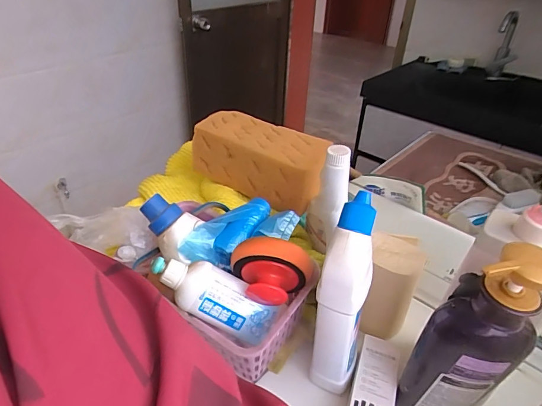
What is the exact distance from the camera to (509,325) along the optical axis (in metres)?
0.32

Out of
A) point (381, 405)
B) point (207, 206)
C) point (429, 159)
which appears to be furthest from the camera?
point (429, 159)

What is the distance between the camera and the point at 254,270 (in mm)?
434

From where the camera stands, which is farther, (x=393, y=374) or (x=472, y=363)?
(x=393, y=374)

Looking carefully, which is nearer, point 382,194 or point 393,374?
point 393,374

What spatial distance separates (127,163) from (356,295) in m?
1.81

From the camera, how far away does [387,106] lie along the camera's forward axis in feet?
5.15

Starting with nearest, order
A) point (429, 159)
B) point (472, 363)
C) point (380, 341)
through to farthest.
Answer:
point (472, 363) < point (380, 341) < point (429, 159)

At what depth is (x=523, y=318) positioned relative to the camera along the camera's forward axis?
0.32 m

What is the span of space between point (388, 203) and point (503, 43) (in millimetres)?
1339

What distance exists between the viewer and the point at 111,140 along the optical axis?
6.375 feet

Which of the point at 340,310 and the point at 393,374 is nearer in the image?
the point at 340,310

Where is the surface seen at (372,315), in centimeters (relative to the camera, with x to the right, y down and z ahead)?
(13.0, 14.5, 51.3)

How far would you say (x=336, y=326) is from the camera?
0.40m

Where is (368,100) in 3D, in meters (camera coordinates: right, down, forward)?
(0.394, -0.420, 1.618)

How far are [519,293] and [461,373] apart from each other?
0.10 meters

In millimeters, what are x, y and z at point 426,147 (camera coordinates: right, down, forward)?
(440, -159, 1138)

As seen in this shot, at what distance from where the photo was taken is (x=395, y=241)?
0.52m

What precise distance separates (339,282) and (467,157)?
0.88 metres

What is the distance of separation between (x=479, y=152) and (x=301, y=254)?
0.88 m

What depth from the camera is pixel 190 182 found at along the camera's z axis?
71.0 cm

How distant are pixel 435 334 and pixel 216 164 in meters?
0.41

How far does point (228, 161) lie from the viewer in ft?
2.06
